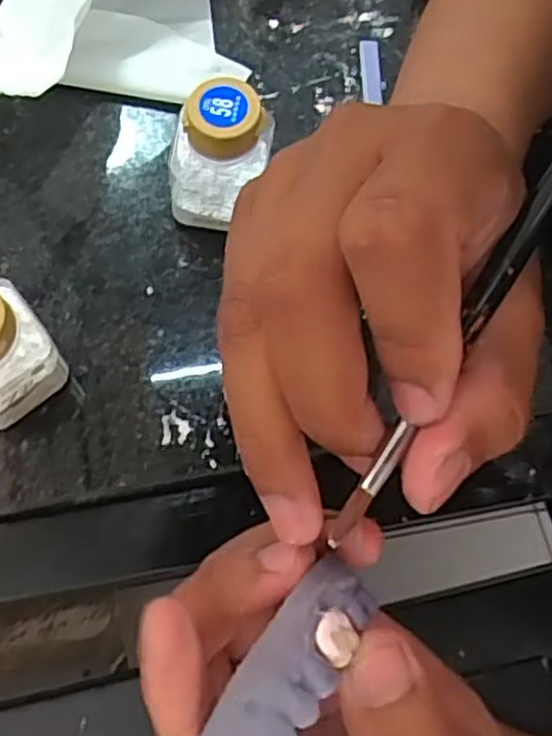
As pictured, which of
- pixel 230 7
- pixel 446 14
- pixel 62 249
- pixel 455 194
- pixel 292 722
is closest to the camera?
pixel 455 194

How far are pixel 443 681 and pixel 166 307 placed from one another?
0.17 metres

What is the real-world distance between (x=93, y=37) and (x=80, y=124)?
0.04 meters

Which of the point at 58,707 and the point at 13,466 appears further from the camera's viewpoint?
the point at 58,707

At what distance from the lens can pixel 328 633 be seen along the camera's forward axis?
17.3 cm

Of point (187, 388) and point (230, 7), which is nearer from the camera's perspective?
point (187, 388)

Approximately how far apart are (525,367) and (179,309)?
17.6cm

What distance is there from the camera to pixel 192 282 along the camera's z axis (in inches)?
12.80

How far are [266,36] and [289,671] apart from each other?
12.09 inches

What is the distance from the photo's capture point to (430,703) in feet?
0.59

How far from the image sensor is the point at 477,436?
164 millimetres

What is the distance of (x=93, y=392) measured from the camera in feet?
1.00

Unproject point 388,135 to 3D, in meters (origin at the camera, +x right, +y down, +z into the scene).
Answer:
(0.025, -0.052, 0.162)

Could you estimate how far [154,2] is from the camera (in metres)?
0.35

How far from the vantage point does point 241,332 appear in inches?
6.60

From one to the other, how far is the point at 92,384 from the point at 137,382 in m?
0.02

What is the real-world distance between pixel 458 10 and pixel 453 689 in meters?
0.24

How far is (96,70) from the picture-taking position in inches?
13.34

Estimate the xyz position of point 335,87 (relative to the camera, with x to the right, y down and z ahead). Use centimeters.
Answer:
(3.0, -14.2, 35.9)

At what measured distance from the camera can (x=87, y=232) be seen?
1.066ft

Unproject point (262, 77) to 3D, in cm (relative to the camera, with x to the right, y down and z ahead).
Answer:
(-0.7, -14.7, 35.6)

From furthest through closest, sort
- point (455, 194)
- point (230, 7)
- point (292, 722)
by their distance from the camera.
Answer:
point (230, 7) → point (292, 722) → point (455, 194)
